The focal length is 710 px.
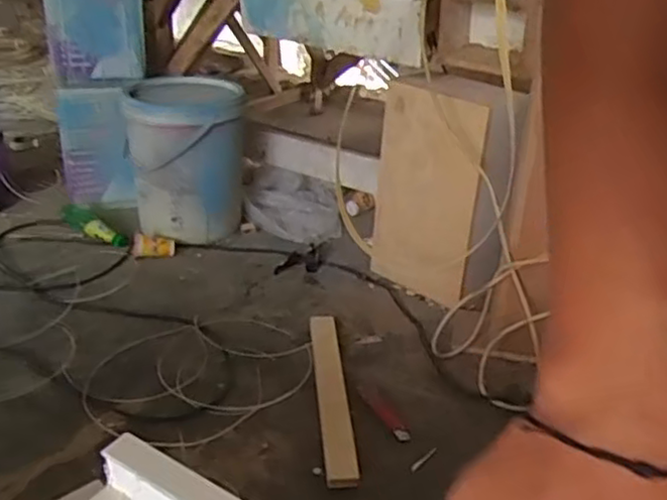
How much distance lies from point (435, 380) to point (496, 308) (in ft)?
0.614

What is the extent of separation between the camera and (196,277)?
1.734m

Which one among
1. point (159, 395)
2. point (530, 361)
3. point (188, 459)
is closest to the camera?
point (188, 459)

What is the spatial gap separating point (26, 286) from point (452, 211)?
1.030 m

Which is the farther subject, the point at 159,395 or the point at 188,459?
the point at 159,395

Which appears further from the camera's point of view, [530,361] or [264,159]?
[264,159]

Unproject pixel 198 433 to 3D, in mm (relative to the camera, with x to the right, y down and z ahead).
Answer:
(-235, 320, 1238)

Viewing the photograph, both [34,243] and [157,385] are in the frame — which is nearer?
[157,385]

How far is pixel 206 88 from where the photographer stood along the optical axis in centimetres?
188.7

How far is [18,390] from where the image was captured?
4.604ft

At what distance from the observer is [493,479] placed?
0.269 meters

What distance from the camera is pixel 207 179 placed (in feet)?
5.970

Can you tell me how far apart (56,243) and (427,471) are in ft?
3.845

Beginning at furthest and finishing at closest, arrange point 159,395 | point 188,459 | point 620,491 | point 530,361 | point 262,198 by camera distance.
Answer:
point 262,198, point 530,361, point 159,395, point 188,459, point 620,491

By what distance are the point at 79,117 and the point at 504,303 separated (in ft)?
4.037

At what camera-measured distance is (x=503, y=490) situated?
263mm

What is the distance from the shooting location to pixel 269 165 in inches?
81.26

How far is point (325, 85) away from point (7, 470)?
6.931ft

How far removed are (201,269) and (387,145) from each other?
22.46 inches

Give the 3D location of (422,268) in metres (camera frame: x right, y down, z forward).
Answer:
(0.203, 0.043, 1.621)

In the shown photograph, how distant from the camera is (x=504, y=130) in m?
1.412

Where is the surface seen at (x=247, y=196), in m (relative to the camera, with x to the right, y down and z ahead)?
(-0.236, -0.149, 1.957)

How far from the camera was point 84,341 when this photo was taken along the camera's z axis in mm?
1495
